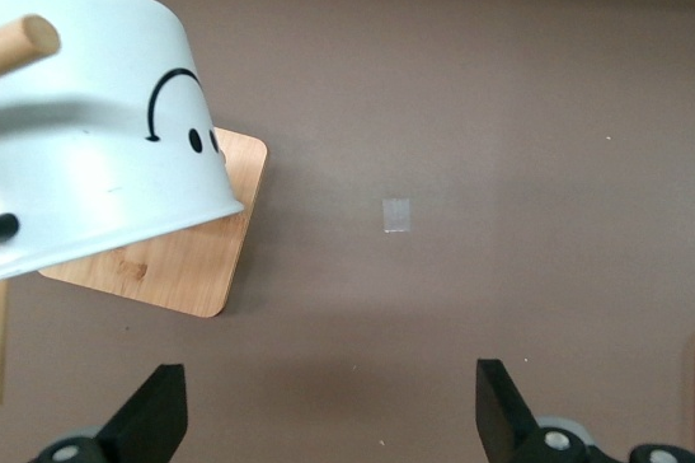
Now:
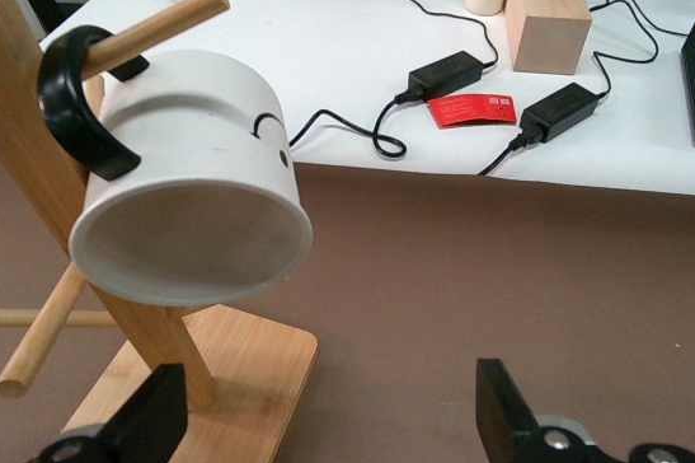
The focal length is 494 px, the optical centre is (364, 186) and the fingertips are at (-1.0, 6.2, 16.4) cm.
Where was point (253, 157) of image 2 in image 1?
[157, 179]
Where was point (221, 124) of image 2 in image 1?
[104, 143]
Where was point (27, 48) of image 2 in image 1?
out of view
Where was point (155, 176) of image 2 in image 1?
[48, 252]
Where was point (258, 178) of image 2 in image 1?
[171, 211]
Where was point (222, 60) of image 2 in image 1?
[79, 3]
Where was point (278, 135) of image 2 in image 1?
[184, 103]
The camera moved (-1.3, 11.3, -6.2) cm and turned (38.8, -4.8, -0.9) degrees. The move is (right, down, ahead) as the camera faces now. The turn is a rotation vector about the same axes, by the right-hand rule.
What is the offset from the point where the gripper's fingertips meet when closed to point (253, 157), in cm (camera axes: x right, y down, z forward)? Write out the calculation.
In image 1: (157, 179)
Lens distortion: small
Corrected for the turn = (157, 179) rotated by (-38.8, 4.8, 0.9) degrees = (156, 560)
Shift in y = 560 - 157 = 403 px
Pixels from centre = 560 - 186 = 374 px
Depth = (focal length · move down - pixels from centre · move ahead) / shift = (494 · 11.3 - 374 · (-6.2)) / 403 = (5582.2 - (-2318.8)) / 403 = 7901 / 403 = 19.6 cm
Right of the camera = (x - centre x) · depth / focal length = (253 - 364) · 19.6 / 494 = -4.4 cm
Down from the camera = (y - centre y) · depth / focal length = (157 - 186) · 19.6 / 494 = -1.2 cm
Offset = (right, down, depth) - fingertips = (-4.4, -1.2, 19.6) - (-1.0, 6.2, 16.4) = (-3.4, -7.4, 3.2) cm
Between the fingers? no
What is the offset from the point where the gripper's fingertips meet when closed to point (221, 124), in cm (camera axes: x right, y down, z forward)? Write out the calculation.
In image 1: (104, 143)
Lens distortion: small
Corrected for the turn = (104, 143) rotated by (-38.8, 4.8, 0.9) degrees = (110, 506)
Shift in y = 506 - 124 = 382 px
Pixels from centre = 506 - 186 = 320 px
Depth = (focal length · move down - pixels from centre · move ahead) / shift = (494 · 11.3 - 320 · (-6.2)) / 382 = (5582.2 - (-1984)) / 382 = 7566.2 / 382 = 19.8 cm
Right of the camera = (x - centre x) · depth / focal length = (221 - 364) · 19.8 / 494 = -5.7 cm
Down from the camera = (y - centre y) · depth / focal length = (124 - 186) · 19.8 / 494 = -2.5 cm
Offset = (right, down, depth) - fingertips = (-5.7, -2.5, 19.8) - (-1.0, 6.2, 16.4) = (-4.7, -8.7, 3.4) cm
Between the fingers? no
